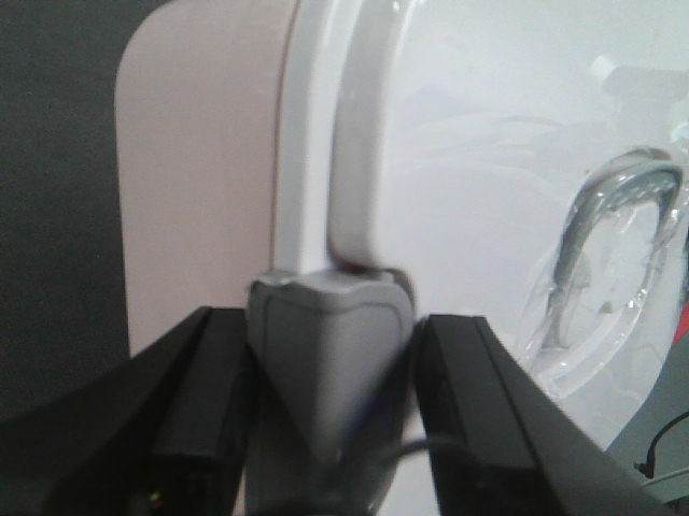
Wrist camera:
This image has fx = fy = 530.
Q: What's the camera's distance to the glossy lid at 464,192 in cm?
A: 12 cm.
Q: the depth at pixel 434,433 in cm?
A: 9 cm.
